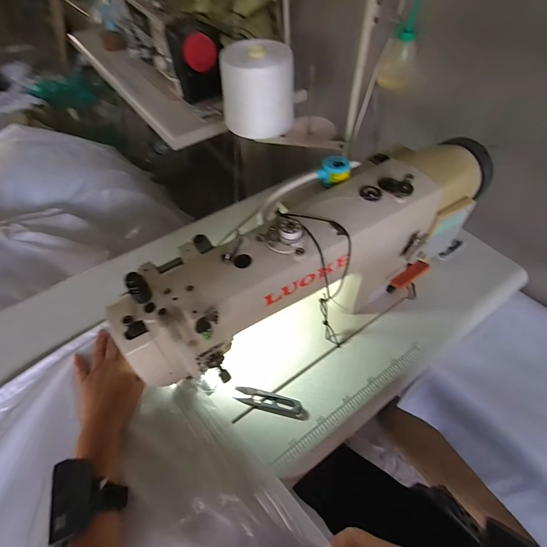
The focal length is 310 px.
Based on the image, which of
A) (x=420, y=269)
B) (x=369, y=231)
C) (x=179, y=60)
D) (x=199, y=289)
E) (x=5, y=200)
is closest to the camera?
(x=199, y=289)

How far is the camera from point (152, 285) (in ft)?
1.09

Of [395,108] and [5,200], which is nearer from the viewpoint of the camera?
[395,108]

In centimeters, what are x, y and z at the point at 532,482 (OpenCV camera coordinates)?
(57.0, 46.1, 68.1)

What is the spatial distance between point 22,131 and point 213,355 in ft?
5.35

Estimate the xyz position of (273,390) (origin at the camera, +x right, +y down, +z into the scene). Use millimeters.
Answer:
(0, 182, 482)

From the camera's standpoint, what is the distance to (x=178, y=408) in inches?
17.75

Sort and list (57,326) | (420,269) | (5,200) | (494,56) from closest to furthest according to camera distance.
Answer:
(420,269) → (57,326) → (494,56) → (5,200)

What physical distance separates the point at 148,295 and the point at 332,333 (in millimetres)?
321

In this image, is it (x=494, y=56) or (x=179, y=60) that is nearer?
(x=494, y=56)

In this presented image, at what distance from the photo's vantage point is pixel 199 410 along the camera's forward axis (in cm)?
45.3

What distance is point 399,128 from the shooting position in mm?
877

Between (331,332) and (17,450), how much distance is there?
48.4 cm

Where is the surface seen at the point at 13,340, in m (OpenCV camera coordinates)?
(-0.468, 0.120, 0.556)

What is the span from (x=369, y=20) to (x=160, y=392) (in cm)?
76.1

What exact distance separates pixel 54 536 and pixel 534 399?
86.1 cm

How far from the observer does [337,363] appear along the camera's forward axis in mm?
504

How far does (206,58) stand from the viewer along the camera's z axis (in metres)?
0.90

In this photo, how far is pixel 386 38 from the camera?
0.60 metres

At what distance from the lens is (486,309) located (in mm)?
587

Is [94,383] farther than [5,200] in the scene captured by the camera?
No

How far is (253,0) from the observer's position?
3.009 feet

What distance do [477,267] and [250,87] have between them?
0.60 metres
